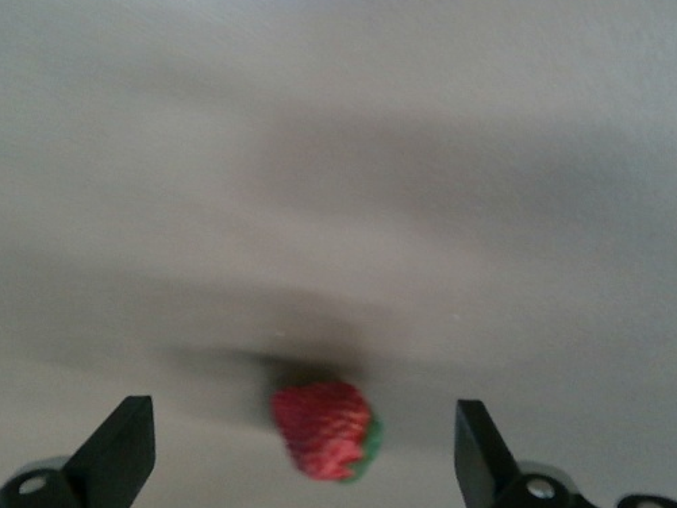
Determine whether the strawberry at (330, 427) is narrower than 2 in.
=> yes
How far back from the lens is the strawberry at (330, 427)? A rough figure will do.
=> 7 in
